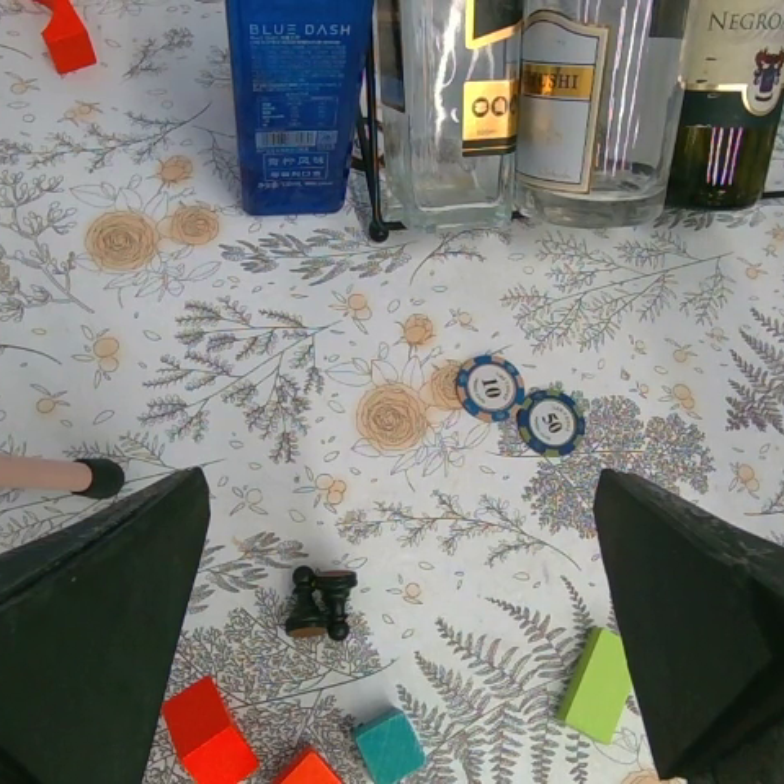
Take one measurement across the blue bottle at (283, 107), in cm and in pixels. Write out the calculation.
Real size ≈ 5.7 cm
Edge pixels: (236, 107), (356, 107)
Apparent size = 356 − 236 = 120 px
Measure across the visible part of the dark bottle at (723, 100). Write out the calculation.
Real size ≈ 5.6 cm
Edge pixels: (684, 96), (781, 108)
Apparent size = √((781 − 684)² + (108 − 96)²) = 98 px
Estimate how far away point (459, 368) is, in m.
0.405
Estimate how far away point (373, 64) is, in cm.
36.1
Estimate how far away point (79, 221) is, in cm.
39.5
